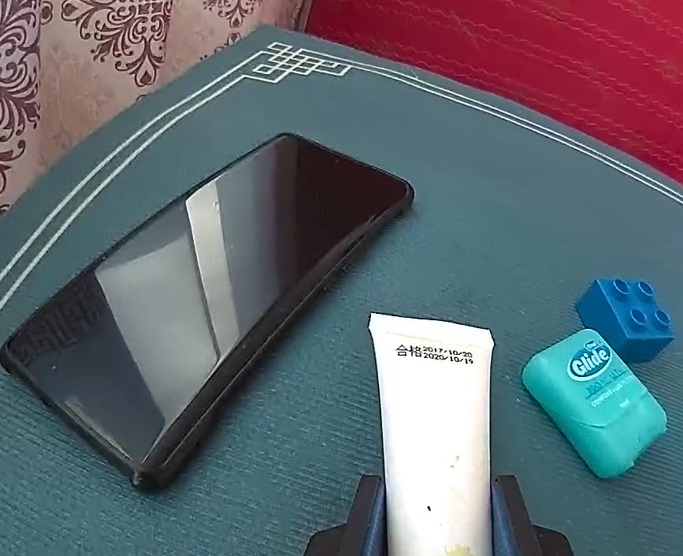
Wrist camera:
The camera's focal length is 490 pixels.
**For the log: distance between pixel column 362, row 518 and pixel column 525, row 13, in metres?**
approx. 1.040 m

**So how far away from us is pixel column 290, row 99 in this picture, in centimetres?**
approx. 28.3 cm

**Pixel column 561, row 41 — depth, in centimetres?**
approx. 87.0 cm

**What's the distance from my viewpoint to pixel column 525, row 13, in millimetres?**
approx. 856 mm

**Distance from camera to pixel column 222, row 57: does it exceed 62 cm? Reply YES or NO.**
NO

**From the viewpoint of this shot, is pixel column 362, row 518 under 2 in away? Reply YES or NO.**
NO

